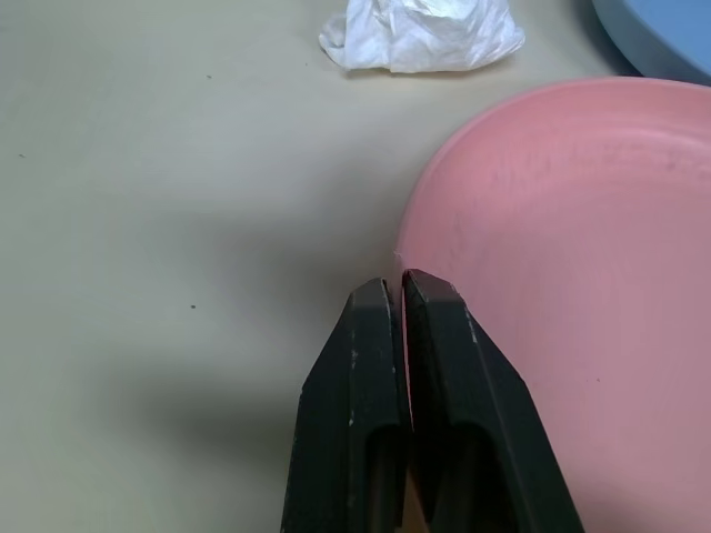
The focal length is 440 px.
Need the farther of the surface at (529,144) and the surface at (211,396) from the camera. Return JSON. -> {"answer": "surface at (529,144)"}
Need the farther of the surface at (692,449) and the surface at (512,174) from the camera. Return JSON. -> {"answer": "surface at (512,174)"}
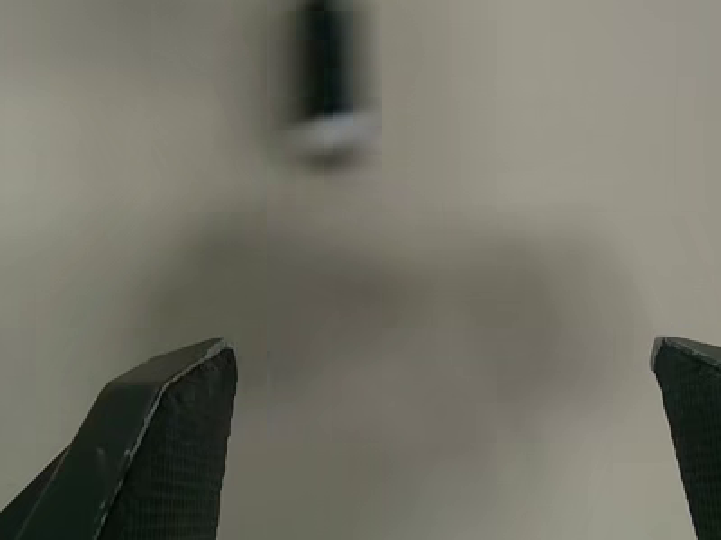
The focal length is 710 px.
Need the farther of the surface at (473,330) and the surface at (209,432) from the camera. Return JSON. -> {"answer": "surface at (473,330)"}
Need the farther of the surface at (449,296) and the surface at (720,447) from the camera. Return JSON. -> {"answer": "surface at (449,296)"}
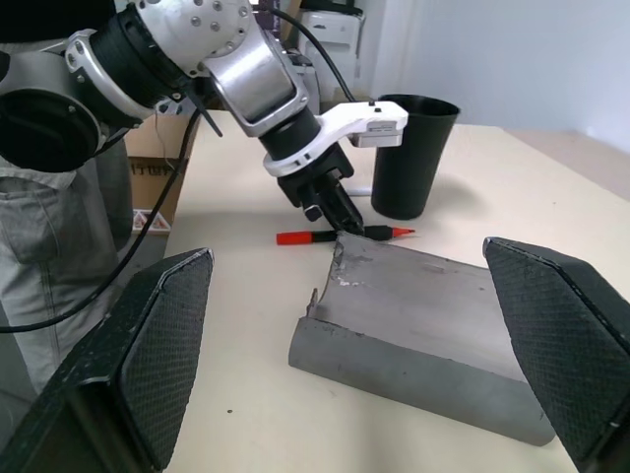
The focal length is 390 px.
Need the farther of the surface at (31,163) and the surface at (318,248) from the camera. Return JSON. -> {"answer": "surface at (318,248)"}
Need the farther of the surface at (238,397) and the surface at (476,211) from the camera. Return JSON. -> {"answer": "surface at (476,211)"}
